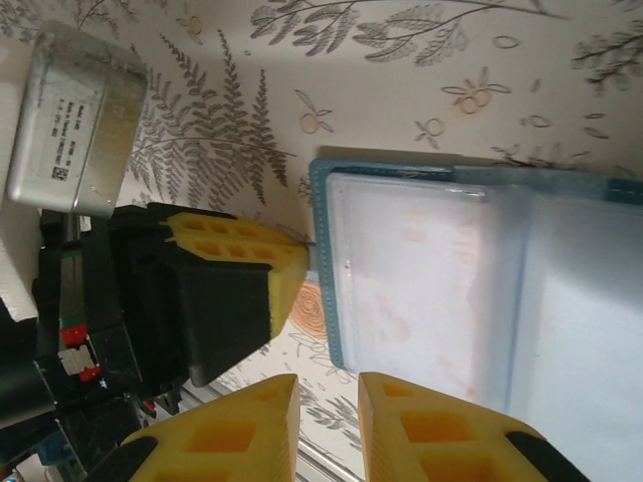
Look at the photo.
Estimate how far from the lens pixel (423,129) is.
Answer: Approx. 0.130 m.
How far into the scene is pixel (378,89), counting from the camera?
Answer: Approx. 0.134 m.
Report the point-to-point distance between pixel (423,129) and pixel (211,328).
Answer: Approx. 0.103 m.
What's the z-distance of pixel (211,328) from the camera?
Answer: Approx. 0.144 m.
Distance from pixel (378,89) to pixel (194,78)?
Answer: Approx. 0.101 m.
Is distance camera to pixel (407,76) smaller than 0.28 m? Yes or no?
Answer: Yes.
